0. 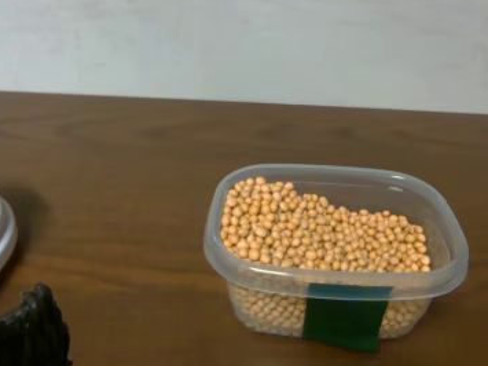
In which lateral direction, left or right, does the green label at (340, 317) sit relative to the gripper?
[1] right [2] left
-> 1
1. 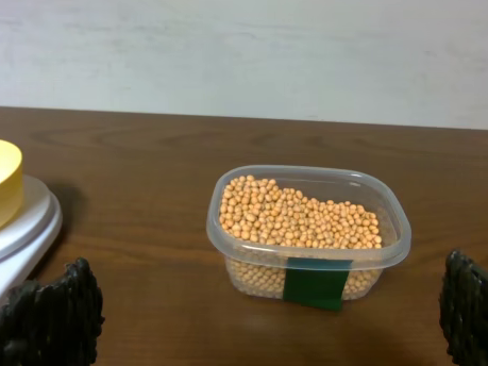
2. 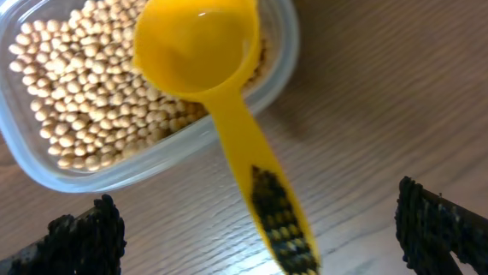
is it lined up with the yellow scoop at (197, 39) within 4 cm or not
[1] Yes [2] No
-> 2
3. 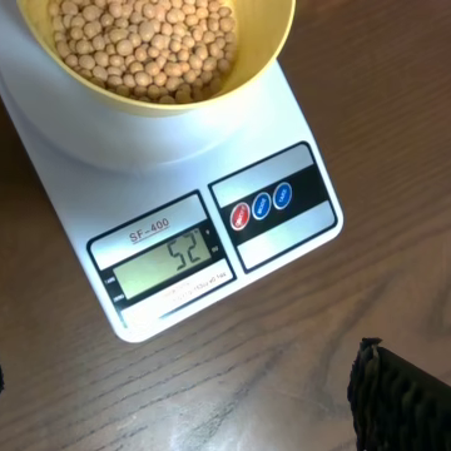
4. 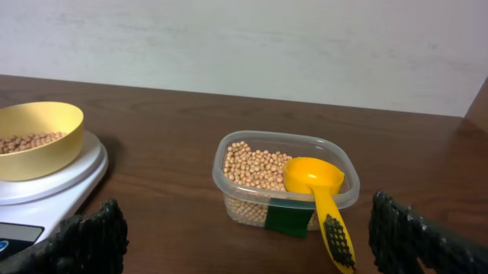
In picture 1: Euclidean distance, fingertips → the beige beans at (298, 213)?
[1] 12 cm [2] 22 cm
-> 2
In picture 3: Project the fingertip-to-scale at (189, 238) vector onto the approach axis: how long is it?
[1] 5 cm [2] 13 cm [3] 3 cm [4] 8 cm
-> 2
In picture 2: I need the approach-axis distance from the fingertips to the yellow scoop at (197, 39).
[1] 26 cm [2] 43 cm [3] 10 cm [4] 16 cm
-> 3
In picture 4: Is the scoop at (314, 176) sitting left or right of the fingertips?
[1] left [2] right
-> 2
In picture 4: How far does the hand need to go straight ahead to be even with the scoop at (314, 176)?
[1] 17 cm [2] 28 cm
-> 1
